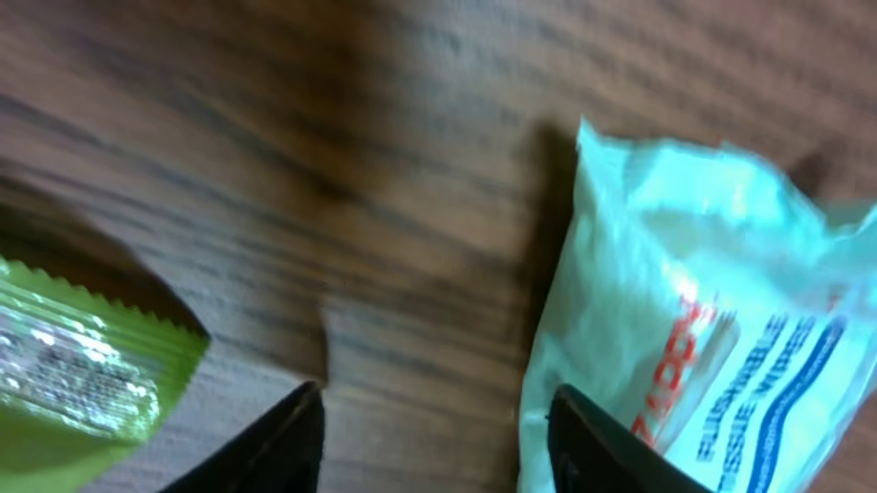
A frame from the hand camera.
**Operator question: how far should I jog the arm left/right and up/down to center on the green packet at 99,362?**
6.1 cm to the left, 1.8 cm up.

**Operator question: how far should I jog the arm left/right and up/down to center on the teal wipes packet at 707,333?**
5.4 cm to the right, 1.9 cm up.

